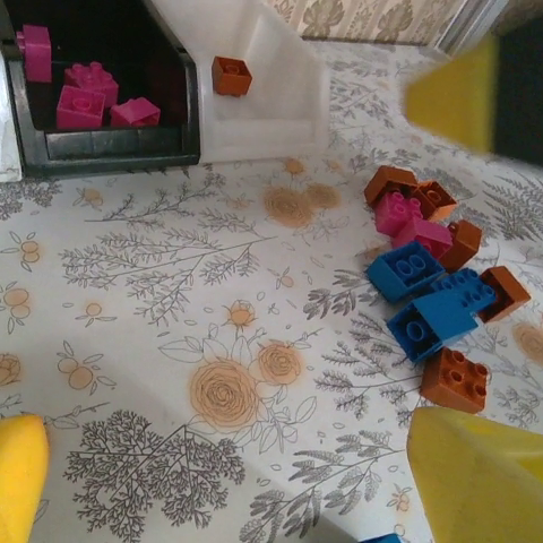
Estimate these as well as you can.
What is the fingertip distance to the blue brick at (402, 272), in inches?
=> Roughly 10.6 in.
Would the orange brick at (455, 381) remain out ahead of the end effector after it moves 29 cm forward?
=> No.
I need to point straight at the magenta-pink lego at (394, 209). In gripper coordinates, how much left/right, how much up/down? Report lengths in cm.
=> Move 14.0 cm to the right and 3.9 cm down.
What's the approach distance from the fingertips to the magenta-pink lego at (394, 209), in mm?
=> 276 mm.
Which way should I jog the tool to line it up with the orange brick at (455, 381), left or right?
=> My answer: right.
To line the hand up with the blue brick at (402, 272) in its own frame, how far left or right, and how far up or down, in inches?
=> The sideways and vertical offset from the gripper's axis to the blue brick at (402, 272) is 5.2 in to the right and 2.8 in down.
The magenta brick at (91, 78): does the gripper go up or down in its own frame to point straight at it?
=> In the gripper's frame, the vertical direction toward the magenta brick at (91, 78) is up.
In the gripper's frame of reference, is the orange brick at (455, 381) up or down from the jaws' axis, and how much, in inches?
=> The TCP, moving up or down in gripper coordinates to center on the orange brick at (455, 381), needs to go 4.1 in down.
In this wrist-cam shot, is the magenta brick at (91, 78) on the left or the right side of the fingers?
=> Left, no doubt.
